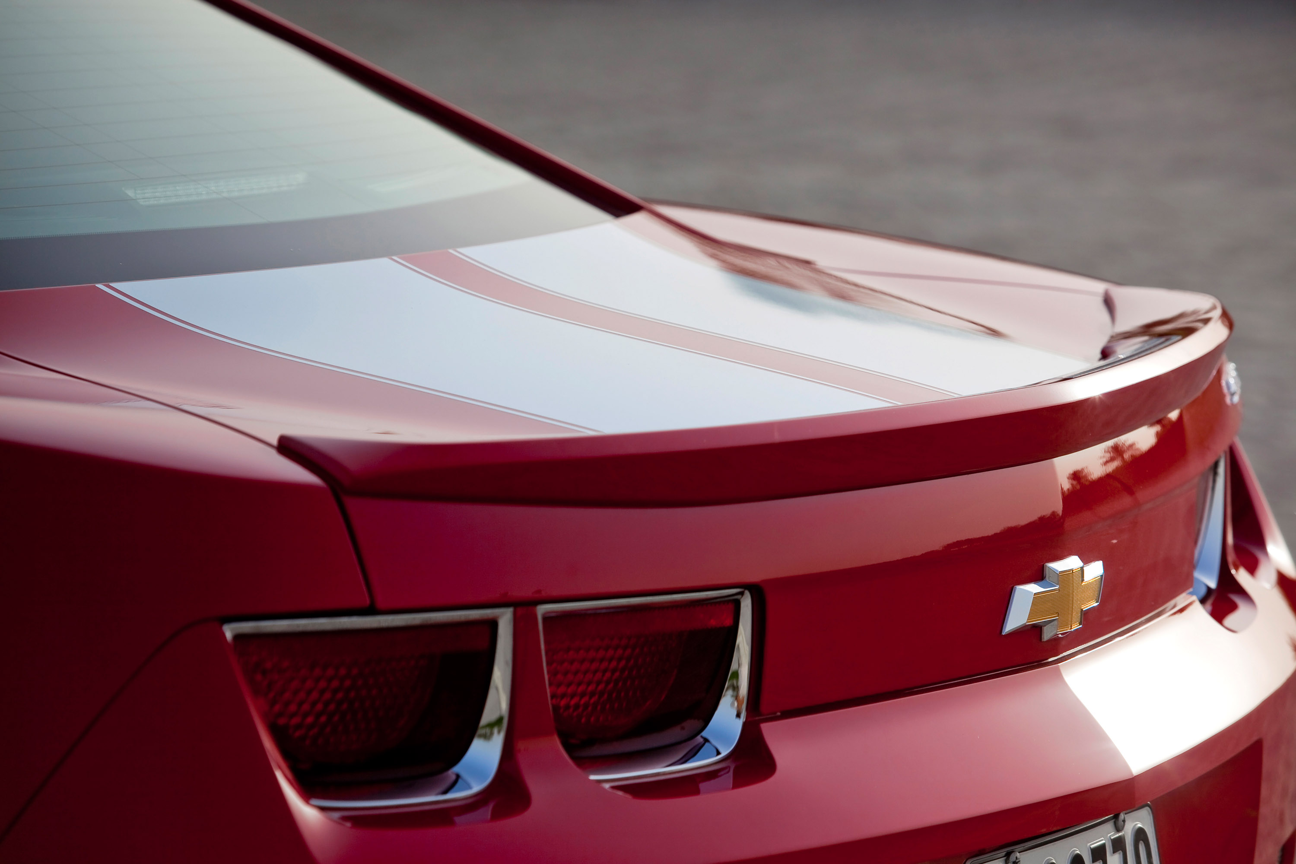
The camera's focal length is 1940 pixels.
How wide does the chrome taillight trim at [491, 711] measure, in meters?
0.26
